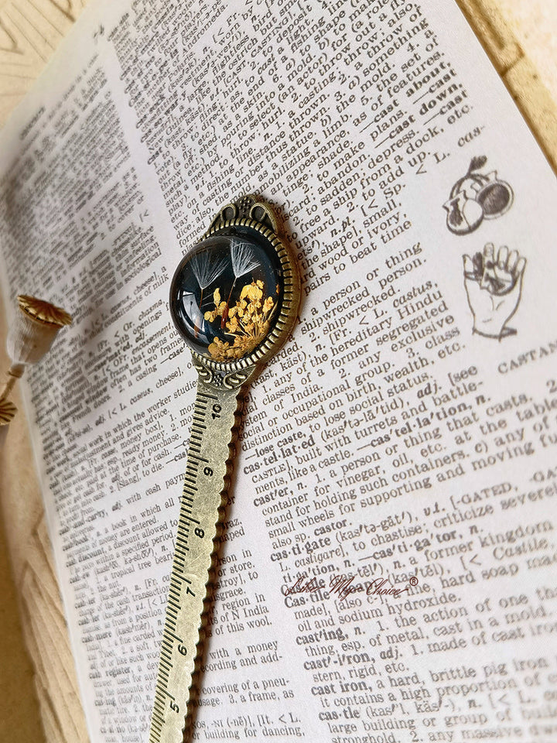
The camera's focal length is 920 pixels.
Grasp planning: width of the round glass cabochon at pixel (227, 293)?
0.9 in
What is the distance between the camera and the dandelion seed in resin at pixel (239, 267)?
6.0 in
Please estimate the real-world length of the dandelion seed in resin at pixel (239, 267), taking its longest visible dimension.
0.6 in
